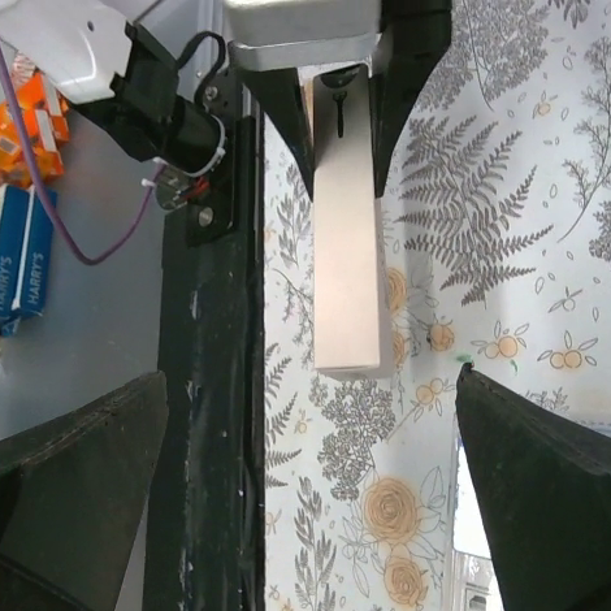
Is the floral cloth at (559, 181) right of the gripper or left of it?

right

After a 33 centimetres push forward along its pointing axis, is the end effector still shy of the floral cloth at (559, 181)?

no

